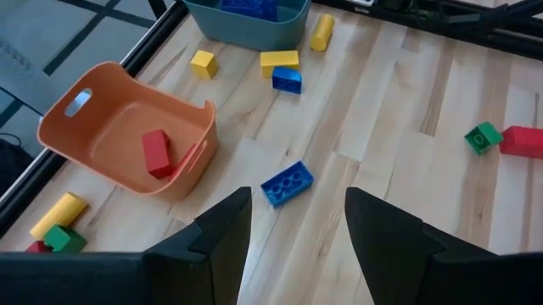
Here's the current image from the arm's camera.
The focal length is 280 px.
The gap between the jaw tips and the blue block at x=291, y=182 is about 253 millimeters.
From the fingertips, the distance to the red block at x=521, y=144 comes to 412 millimeters.
The axial distance from the jaws to the small green block at x=484, y=136 is 265 millimeters.
In this image, the smaller orange bin at x=95, y=135 sits on the gripper's left.
The approach-axis offset between the TCP and the smaller orange bin at x=95, y=135 is 302 millimeters.
